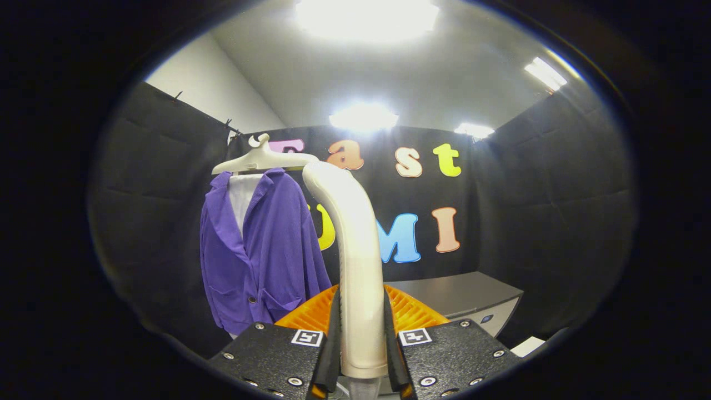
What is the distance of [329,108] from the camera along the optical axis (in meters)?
2.703

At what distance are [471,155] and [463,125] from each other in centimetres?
269.4

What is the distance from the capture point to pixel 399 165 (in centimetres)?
109.2

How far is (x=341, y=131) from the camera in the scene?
1.116m

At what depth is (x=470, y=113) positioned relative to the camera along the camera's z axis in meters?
2.512

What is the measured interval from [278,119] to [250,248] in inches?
125.74

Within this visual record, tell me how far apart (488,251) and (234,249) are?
1202 mm

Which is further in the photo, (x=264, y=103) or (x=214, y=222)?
(x=264, y=103)

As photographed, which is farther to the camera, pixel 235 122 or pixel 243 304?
pixel 235 122

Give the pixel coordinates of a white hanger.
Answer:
(261, 158)

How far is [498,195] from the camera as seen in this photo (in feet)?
2.828

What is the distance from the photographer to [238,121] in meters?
1.460

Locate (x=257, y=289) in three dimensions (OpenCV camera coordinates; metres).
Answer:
(-0.246, 0.223, 0.336)

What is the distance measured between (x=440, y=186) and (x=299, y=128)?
1.038 m

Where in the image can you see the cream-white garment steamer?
(355, 250)

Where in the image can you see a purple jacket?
[261, 250]

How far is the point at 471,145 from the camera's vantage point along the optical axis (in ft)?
3.564

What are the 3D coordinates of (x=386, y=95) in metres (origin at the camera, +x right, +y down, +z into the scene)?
(0.394, -2.045, 2.360)

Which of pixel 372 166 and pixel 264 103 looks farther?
pixel 264 103

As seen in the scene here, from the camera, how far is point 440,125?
10.270 feet
